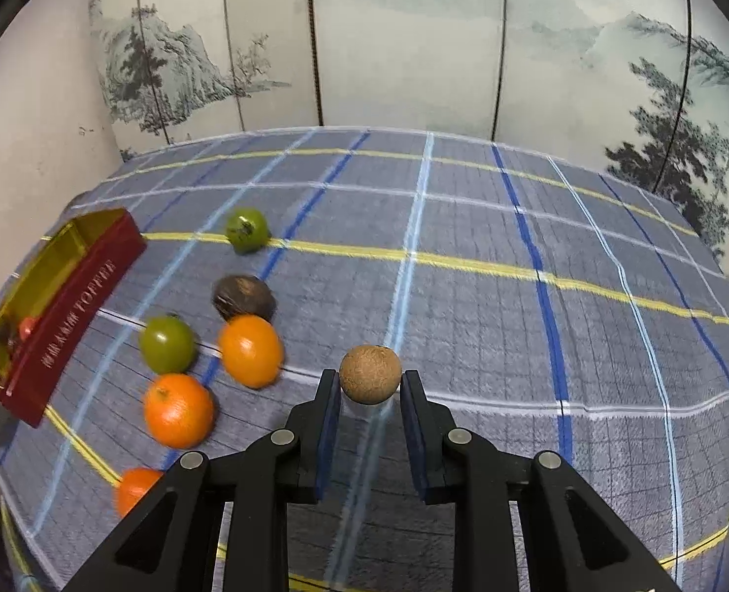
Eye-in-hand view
Query: farther from camera: the small brown fruit near (370, 374) or the surface at (566, 282)?
Result: surface at (566, 282)
Query: How much distance lies between the bench near (470, 312) and the small brown fruit near (370, 374), point to point, in cm?
Result: 10.8
Query: Say which is more distant from the camera: the bench near (470, 312) or the surface at (439, 218).
Result: surface at (439, 218)
Query: In three-dimensional space, how far apart are the surface at (439, 218) and the surface at (566, 282), in cm?
Result: 12.8
Query: What is the depth value of the surface at (561, 248), in cm?
Result: 23.7
Query: So how far away from us is the surface at (605, 431) in this picture, in cm?
Result: 12.3
